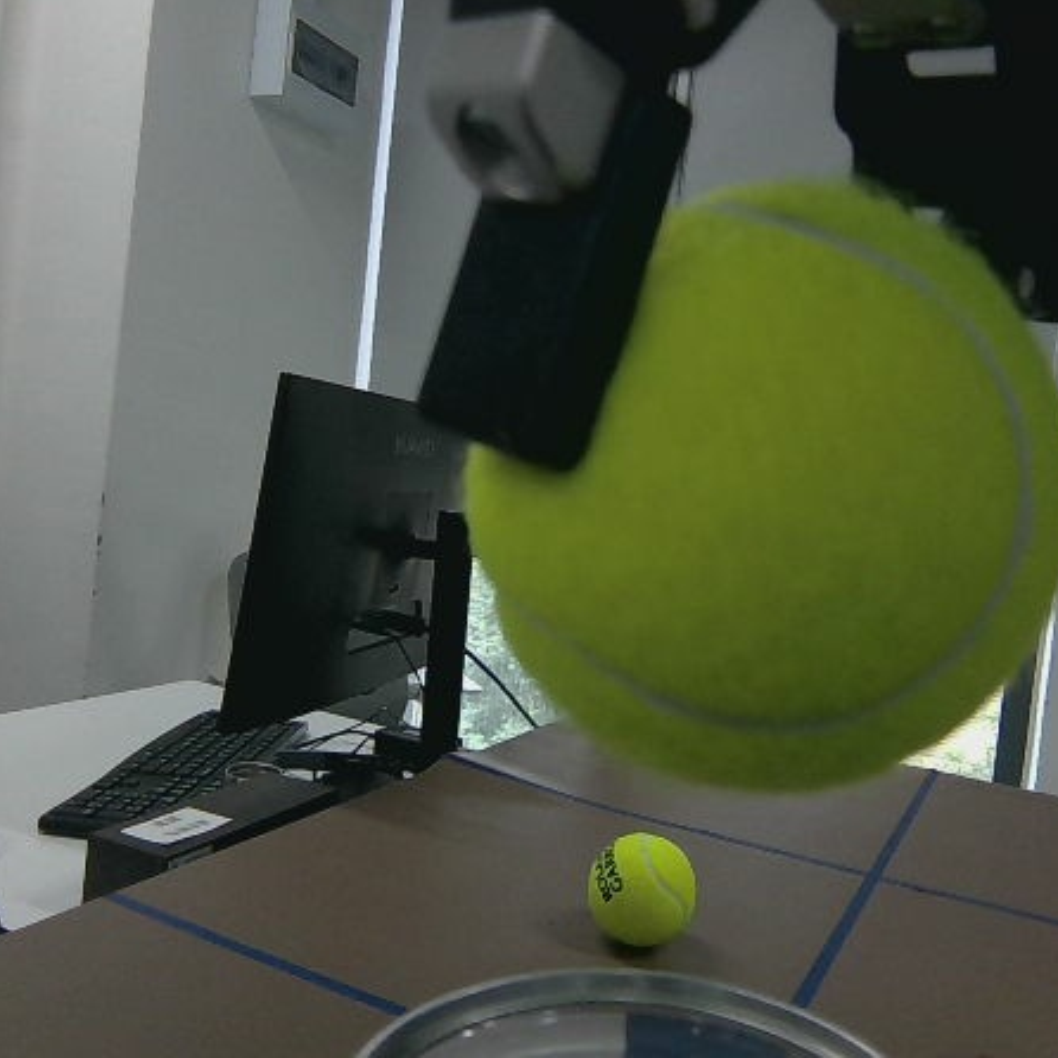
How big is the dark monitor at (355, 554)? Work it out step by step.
True size ≈ 32.0 cm
Edges: (339, 710), (372, 394)
Apparent size = √((372 − 339)² + (710 − 394)²) = 318 px
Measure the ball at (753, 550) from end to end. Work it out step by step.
True size ≈ 6.6 cm
Edges: (598, 739), (987, 269)
Apparent size = √((987 − 598)² + (739 − 269)²) = 610 px
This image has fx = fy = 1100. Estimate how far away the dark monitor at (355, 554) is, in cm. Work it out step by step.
Depth = focal length × true size ÷ apparent size = 1100 × 32.0 ÷ 318 = 110.7 cm
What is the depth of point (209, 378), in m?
2.387
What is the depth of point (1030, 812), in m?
1.090
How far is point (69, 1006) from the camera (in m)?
0.550
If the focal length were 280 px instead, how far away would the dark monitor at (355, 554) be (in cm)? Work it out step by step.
Depth = focal length × true size ÷ apparent size = 280 × 32.0 ÷ 318 = 28.2 cm
